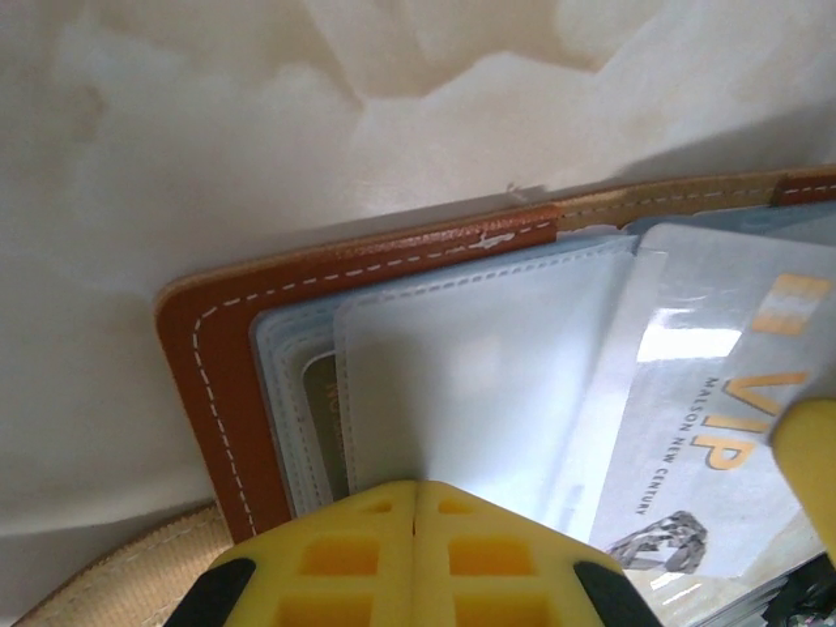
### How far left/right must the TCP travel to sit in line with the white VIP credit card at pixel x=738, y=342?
Right 56 mm

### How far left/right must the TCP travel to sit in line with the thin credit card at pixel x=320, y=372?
Left 13 mm

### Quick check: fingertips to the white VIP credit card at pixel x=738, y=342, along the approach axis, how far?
8 mm

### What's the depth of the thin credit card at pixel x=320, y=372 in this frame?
71 mm

